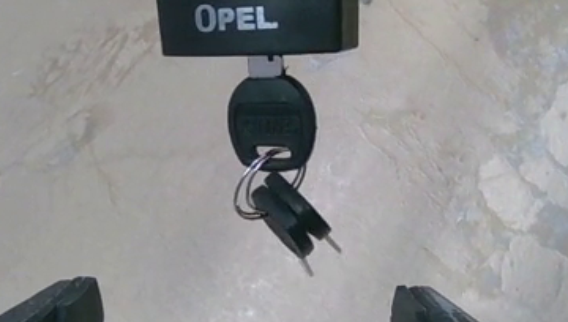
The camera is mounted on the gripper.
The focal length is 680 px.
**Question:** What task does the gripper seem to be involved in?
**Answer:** handling a set of keys

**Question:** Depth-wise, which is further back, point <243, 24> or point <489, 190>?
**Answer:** point <489, 190>

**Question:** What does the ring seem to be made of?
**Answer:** shiny metal

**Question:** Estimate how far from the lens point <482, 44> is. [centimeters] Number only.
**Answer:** 39.9

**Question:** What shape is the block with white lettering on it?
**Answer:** rectangular

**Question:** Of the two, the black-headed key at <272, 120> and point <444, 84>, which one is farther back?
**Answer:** point <444, 84>

